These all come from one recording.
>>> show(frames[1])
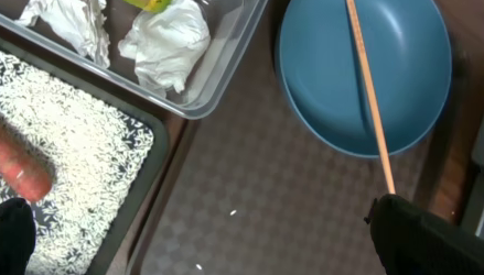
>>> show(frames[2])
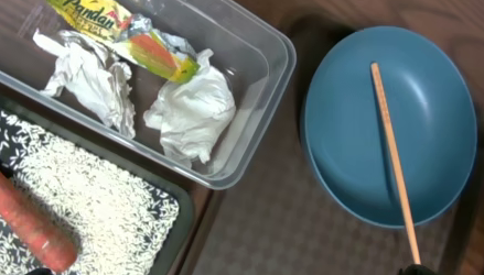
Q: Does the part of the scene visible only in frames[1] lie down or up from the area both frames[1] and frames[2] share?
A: down
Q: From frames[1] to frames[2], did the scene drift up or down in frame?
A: down
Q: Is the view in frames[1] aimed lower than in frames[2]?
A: yes
